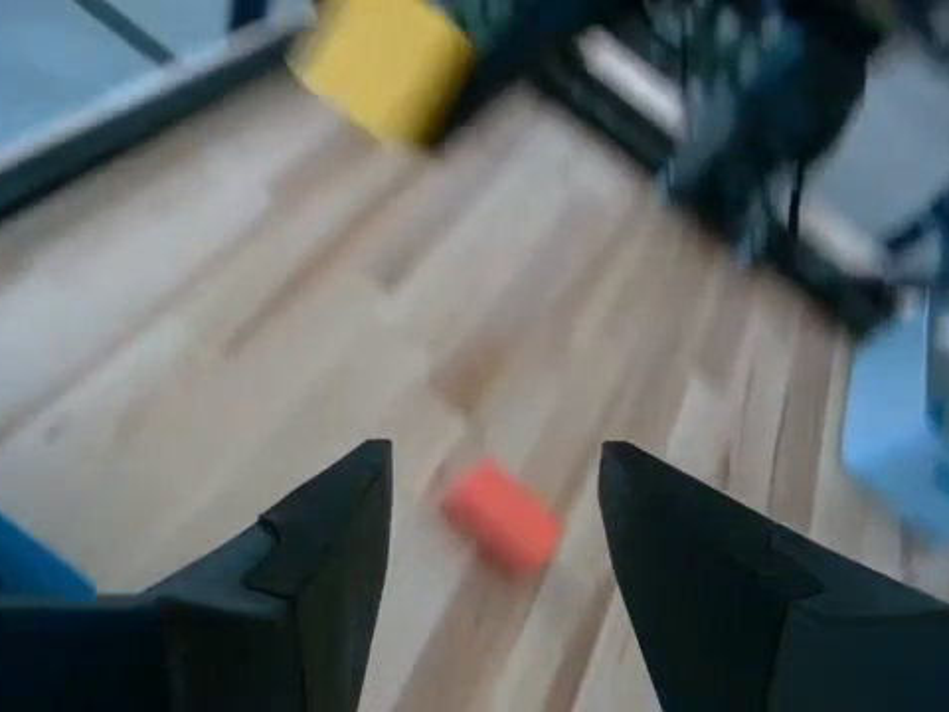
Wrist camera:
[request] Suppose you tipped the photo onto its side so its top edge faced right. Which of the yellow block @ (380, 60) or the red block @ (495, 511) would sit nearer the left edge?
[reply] the red block
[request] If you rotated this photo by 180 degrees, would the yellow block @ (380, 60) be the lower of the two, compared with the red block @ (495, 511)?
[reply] yes
